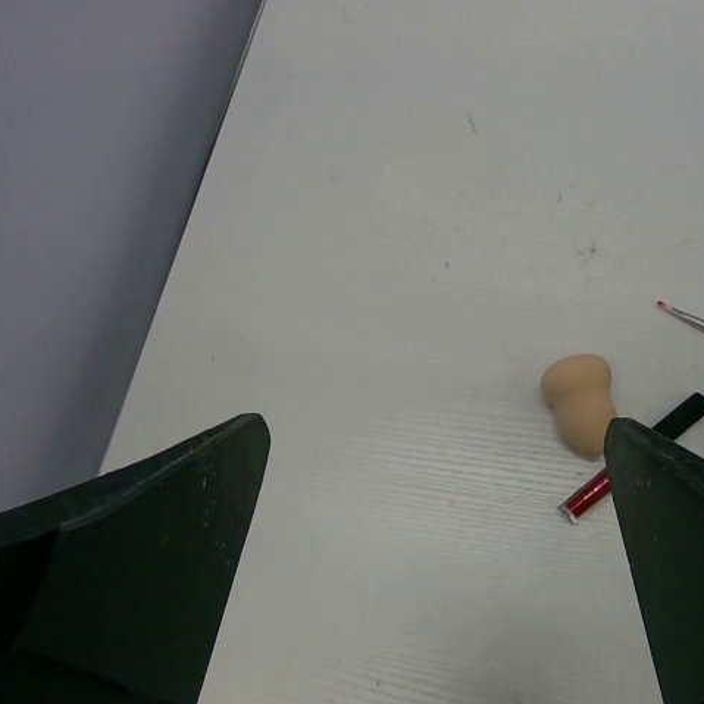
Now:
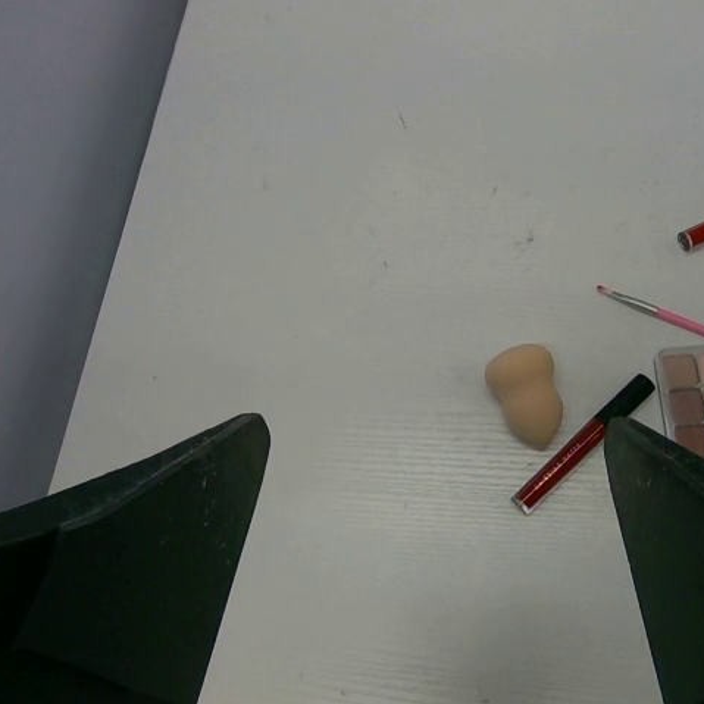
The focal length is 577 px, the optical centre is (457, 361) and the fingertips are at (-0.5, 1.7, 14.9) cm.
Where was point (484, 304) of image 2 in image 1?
[542, 312]
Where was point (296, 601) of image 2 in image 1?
[335, 591]
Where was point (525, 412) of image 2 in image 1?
[578, 422]
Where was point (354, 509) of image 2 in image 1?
[400, 504]
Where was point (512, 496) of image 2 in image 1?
[559, 503]
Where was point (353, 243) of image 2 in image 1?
[414, 241]
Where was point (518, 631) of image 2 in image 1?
[556, 637]
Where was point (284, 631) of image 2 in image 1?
[322, 619]
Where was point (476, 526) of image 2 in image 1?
[521, 531]
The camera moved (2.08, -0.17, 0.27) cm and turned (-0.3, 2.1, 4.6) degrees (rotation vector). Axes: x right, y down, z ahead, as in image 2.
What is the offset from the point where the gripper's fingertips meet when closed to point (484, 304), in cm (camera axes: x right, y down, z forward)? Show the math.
In image 1: (542, 312)
Lens distortion: small
Corrected for the turn = (542, 312) rotated by (0.3, -2.1, -4.6) degrees = (516, 303)
Disparity in x = 516 − 484 = 32 px
Pixels from centre = 516 − 457 = 59 px
Depth = (focal length × move right − pixels from centre × move ahead) / disparity = (577 × 2.08 − 59 × 0.27) / 32 = (1200.16 − 15.93) / 32 = 1184.23 / 32 = 37.0 cm
Right of the camera = (x − centre x) × depth / focal length = (484 − 457) × 37.0 / 577 = 1.7 cm
Down from the camera = (y − centre y) × depth / focal length = (304 − 361) × 37.0 / 577 = -3.7 cm
Offset = (right, down, depth) − fingertips = (1.7, -3.7, 37.0) − (-0.5, 1.7, 14.9) = (2.2, -5.4, 22.1) cm
Would the fingertips close on that exact spot? no
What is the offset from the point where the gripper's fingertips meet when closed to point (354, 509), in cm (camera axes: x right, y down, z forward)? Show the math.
In image 1: (400, 504)
Lens distortion: small
Corrected for the turn = (400, 504) rotated by (0.3, -2.1, -4.6) degrees = (390, 506)
Disparity in x = 390 − 354 = 36 px
Pixels from centre = 390 − 457 = -67 px
Depth = (focal length × move right − pixels from centre × move ahead) / disparity = (577 × 2.08 − (-67) × 0.27) / 36 = (1200.16 − (-18.09)) / 36 = 1218.25 / 36 = 33.8 cm
Right of the camera = (x − centre x) × depth / focal length = (354 − 457) × 33.8 / 577 = -6.0 cm
Down from the camera = (y − centre y) × depth / focal length = (509 − 361) × 33.8 / 577 = 8.7 cm
Offset = (right, down, depth) − fingertips = (-6.0, 8.7, 33.8) − (-0.5, 1.7, 14.9) = (-5.5, 7.0, 18.9) cm
Would the fingertips close on that exact spot? no
